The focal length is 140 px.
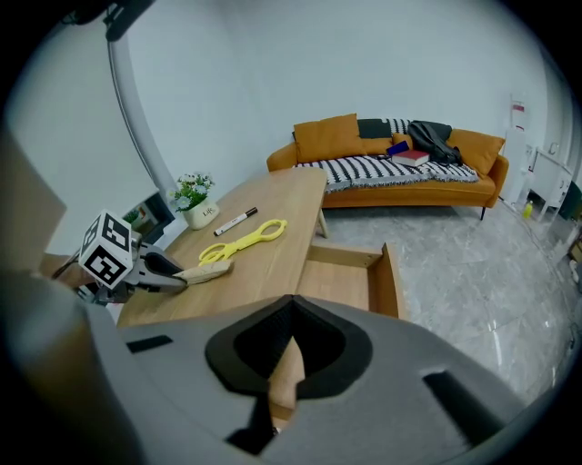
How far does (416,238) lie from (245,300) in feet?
3.225

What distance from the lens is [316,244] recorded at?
320 mm

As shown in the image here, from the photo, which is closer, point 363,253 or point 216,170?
point 363,253

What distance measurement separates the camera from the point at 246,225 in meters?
0.371

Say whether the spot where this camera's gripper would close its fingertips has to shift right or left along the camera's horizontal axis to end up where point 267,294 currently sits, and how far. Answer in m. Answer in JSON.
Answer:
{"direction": "left", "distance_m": 0.030}

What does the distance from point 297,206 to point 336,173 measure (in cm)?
50.9

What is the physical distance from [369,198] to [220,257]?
2.618 ft

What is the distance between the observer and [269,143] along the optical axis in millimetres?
1235

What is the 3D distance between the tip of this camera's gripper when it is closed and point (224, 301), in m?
0.162

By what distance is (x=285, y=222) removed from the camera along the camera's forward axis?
313 millimetres

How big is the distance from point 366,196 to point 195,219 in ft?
2.732

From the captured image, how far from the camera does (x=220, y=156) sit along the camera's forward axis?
74.5 centimetres

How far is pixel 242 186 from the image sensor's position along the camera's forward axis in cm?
68.5

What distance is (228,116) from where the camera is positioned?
29.82 inches

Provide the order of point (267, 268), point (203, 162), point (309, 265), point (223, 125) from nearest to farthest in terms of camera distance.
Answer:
1. point (267, 268)
2. point (309, 265)
3. point (203, 162)
4. point (223, 125)

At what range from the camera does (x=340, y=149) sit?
2.951 feet

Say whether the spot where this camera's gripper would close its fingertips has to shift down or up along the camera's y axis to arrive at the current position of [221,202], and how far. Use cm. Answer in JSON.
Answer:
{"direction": "up", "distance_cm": 17.7}

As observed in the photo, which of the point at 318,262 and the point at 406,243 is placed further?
the point at 406,243

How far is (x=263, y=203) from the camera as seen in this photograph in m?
0.454

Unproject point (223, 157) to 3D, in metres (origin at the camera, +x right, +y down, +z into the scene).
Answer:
(-0.437, -0.458, 0.768)

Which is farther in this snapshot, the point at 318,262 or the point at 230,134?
the point at 230,134

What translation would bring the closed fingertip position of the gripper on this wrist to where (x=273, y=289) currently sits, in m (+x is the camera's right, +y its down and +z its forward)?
(-0.023, 0.042, 0.101)

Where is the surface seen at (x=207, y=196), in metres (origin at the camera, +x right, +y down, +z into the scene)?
(-0.299, -0.117, 0.440)

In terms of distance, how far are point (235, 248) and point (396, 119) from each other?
1.481 metres

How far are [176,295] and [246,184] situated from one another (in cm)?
59.6

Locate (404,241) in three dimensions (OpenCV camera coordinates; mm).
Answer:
(681, 72, 701)

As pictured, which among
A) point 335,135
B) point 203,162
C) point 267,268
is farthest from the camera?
point 335,135
